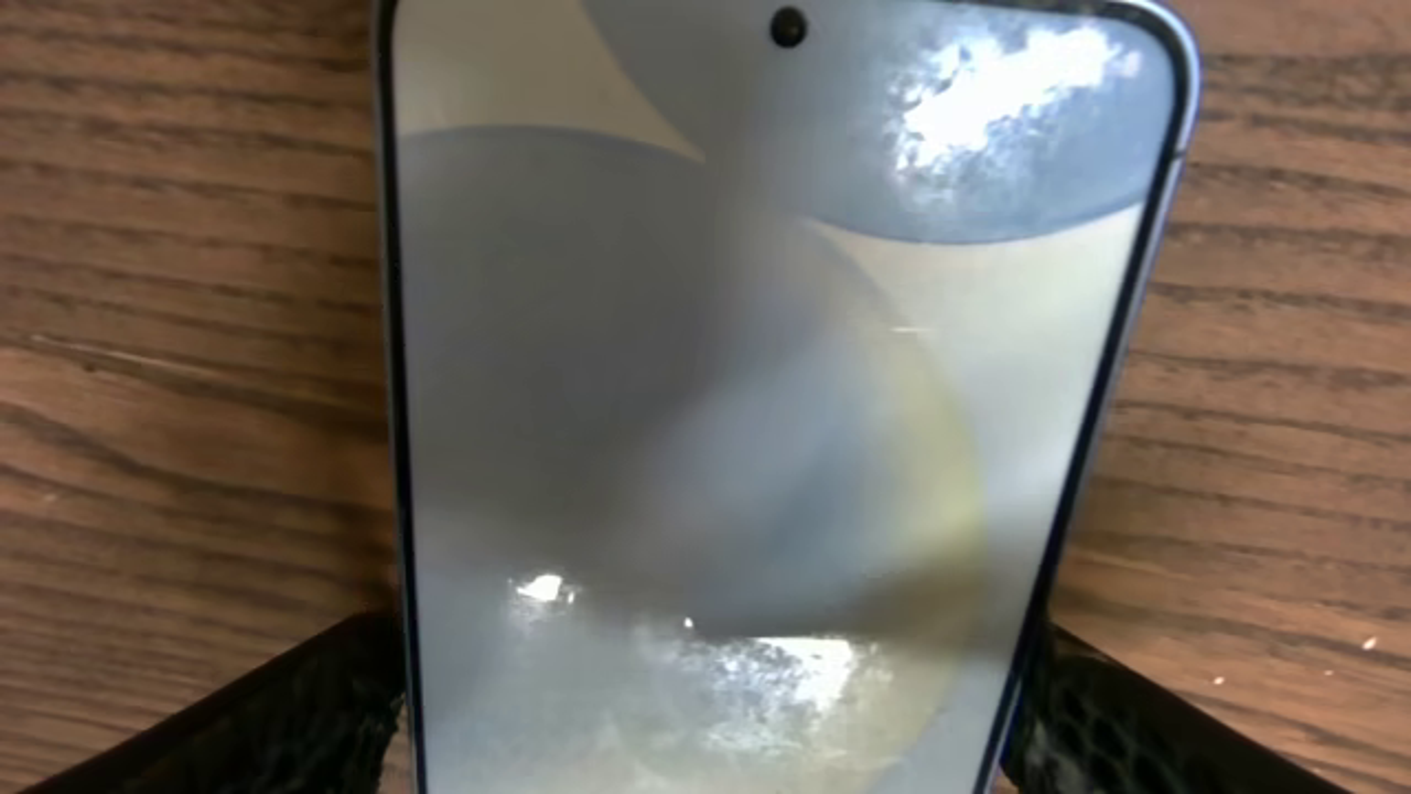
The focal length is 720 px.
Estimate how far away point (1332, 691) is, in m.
0.097
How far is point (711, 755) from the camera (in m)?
0.089
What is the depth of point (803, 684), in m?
0.084
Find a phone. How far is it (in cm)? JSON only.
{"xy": [772, 221], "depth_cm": 6.6}
